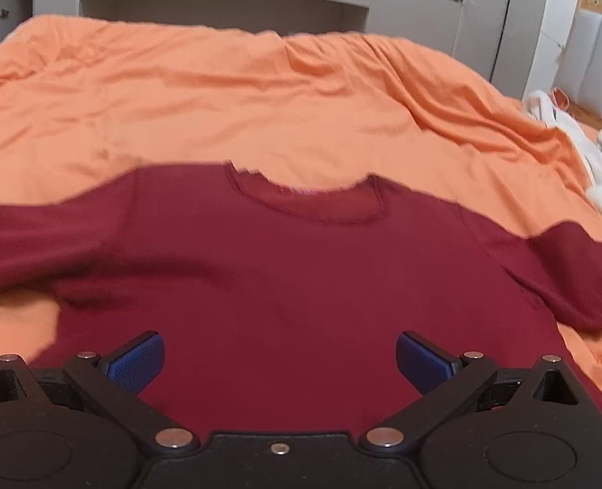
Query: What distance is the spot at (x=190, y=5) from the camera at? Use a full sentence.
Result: The picture puts the spot at (x=190, y=5) at a depth of 140 centimetres.
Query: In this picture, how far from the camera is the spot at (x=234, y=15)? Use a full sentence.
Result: Along the camera's viewing axis, the spot at (x=234, y=15) is 147 centimetres out.
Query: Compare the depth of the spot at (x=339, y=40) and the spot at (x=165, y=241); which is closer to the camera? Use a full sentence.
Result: Comparing the spot at (x=339, y=40) and the spot at (x=165, y=241), the smaller distance from the camera belongs to the spot at (x=165, y=241).
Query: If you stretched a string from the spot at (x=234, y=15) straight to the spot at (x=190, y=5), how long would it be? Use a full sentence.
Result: A straight line from the spot at (x=234, y=15) to the spot at (x=190, y=5) would be 23 centimetres long.
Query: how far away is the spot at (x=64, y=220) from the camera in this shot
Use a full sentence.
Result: The spot at (x=64, y=220) sits 28 centimetres from the camera.
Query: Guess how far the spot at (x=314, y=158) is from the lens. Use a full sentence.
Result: The camera sees the spot at (x=314, y=158) at a depth of 46 centimetres.
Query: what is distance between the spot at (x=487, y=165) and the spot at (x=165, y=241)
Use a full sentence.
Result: The distance of the spot at (x=487, y=165) from the spot at (x=165, y=241) is about 48 centimetres.
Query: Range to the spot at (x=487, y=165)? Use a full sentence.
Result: The camera sees the spot at (x=487, y=165) at a depth of 51 centimetres.
